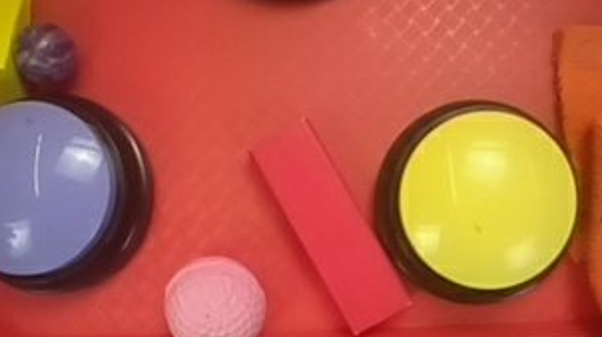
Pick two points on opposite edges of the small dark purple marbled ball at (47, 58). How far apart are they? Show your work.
Real size: about 2.4 cm
Opposite edges: (16, 58), (76, 58)
Size in the image = 76 - 16 = 60 px
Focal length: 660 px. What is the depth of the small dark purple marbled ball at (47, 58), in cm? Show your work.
Distance = focal length * real size / size in the image = 660 * 2.4 / 60 = 26.4 cm
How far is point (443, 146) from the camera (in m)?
0.271
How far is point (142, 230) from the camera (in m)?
0.289
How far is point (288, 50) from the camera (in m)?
0.299
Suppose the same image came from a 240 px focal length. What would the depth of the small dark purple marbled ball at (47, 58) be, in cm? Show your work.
Distance = focal length * real size / size in the image = 240 * 2.4 / 60 = 9.6 cm
